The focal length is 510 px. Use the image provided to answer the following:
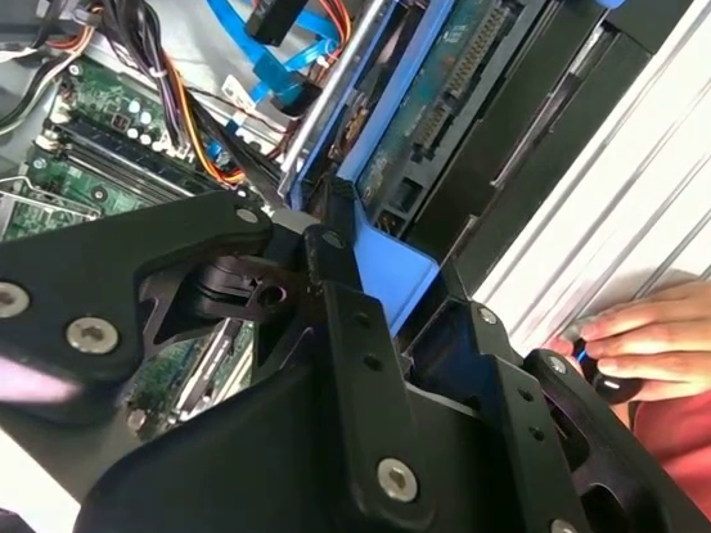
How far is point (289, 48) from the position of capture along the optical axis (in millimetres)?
348

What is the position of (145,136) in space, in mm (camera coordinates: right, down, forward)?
(-141, -87, 338)

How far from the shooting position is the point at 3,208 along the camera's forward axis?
344 millimetres

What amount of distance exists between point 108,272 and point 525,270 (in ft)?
1.322

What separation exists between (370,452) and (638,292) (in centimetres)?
46.2

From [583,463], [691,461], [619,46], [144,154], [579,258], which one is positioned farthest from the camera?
[691,461]

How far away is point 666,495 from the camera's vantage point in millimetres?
90

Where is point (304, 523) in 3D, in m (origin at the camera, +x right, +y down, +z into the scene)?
(-0.006, 0.030, 0.060)

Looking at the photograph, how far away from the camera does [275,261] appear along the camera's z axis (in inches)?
4.50

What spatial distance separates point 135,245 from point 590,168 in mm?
395

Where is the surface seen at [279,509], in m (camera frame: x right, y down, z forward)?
(-0.009, 0.029, 0.060)

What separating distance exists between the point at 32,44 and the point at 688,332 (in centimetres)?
47.4

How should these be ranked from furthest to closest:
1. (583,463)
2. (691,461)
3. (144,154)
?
1. (691,461)
2. (144,154)
3. (583,463)

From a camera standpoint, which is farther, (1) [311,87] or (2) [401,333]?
(1) [311,87]

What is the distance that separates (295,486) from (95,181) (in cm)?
35.5

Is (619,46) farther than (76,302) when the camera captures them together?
Yes

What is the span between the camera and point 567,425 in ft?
0.356

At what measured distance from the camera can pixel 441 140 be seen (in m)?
0.131

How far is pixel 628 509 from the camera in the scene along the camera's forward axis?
0.302 feet

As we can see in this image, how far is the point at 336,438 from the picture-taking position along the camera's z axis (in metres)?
0.067

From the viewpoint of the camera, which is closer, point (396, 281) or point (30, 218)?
point (396, 281)

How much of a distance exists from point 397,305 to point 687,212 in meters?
0.401

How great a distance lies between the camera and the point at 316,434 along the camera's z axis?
0.238ft
